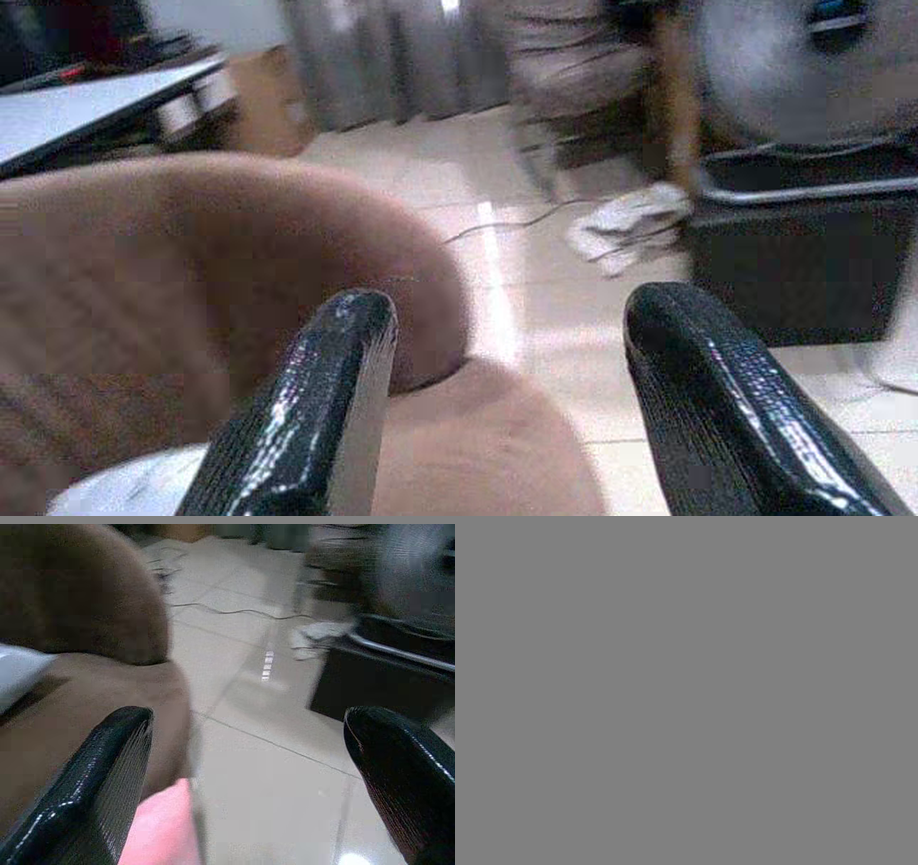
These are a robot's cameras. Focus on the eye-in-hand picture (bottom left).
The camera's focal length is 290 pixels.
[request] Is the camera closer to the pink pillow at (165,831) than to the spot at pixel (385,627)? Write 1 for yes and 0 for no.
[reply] 1
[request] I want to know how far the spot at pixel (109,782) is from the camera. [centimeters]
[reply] Roughly 6.4 cm
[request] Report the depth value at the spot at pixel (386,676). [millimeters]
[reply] Roughly 884 mm
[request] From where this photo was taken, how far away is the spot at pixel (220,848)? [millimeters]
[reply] Roughly 760 mm
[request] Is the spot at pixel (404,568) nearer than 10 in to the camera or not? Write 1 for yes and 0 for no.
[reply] 0
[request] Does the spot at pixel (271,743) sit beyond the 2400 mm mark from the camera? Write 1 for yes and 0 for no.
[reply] 0
